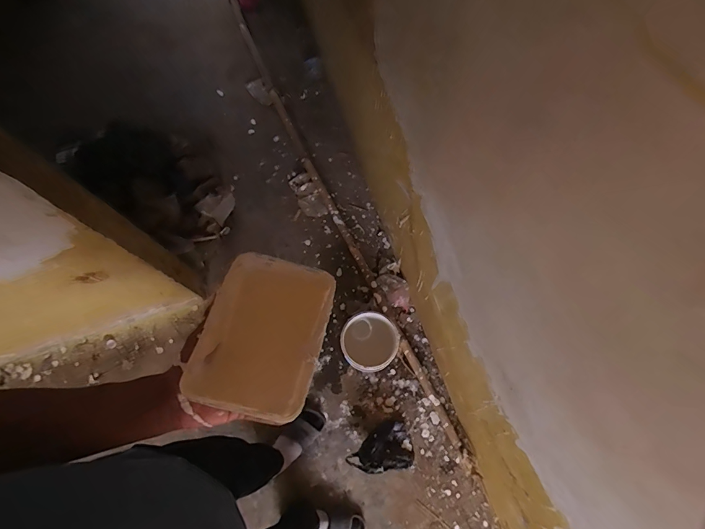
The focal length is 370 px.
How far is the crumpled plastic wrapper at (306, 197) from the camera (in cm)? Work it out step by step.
Endpoints: (298, 173), (319, 217)
True span ≈ 19.6 cm
Span in the image = √((319 - 298)² + (217 - 173)²) = 49 px
Distance = focal length × true span / span in the image = 370 × 19.6 / 49 = 148.0 cm
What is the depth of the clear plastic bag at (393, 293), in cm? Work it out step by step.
Endpoints: (387, 273), (408, 310)
True span ≈ 15.9 cm
Span in the image = √((408 - 387)² + (310 - 273)²) = 43 px
Distance = focal length × true span / span in the image = 370 × 15.9 / 43 = 136.8 cm
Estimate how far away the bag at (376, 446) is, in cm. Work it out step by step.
Endpoints: (345, 459), (414, 458)
True span ≈ 22.3 cm
Span in the image = √((414 - 345)² + (459 - 458)²) = 69 px
Distance = focal length × true span / span in the image = 370 × 22.3 / 69 = 119.6 cm
